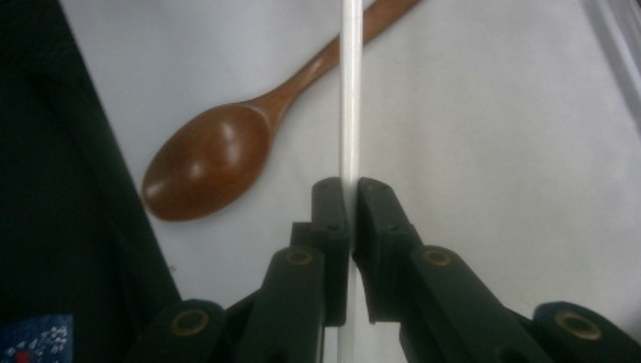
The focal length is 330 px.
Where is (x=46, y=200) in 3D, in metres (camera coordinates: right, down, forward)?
(-0.152, 0.010, 0.181)

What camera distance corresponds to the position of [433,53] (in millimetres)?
162

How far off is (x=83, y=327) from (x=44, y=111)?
0.135 meters

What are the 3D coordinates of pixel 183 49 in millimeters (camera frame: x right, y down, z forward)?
(-67, -66, 162)

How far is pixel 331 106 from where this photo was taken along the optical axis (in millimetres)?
162

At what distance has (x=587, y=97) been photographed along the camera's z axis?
16.2 cm

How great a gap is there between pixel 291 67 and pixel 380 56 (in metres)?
0.044

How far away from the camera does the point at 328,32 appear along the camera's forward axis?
162 millimetres

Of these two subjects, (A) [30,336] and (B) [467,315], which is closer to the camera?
(B) [467,315]

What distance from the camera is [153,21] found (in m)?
0.162

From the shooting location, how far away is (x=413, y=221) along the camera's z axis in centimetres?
16.1

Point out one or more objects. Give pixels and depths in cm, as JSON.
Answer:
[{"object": "thin white plastic stick", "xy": [349, 91], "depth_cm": 8.8}]

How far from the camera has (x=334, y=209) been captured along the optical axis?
0.079 m

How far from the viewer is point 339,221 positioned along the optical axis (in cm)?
7.5

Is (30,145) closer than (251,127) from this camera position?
No

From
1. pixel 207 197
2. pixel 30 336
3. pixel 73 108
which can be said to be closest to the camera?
pixel 207 197

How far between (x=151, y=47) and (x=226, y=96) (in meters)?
0.044

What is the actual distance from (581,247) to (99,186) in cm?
26.9
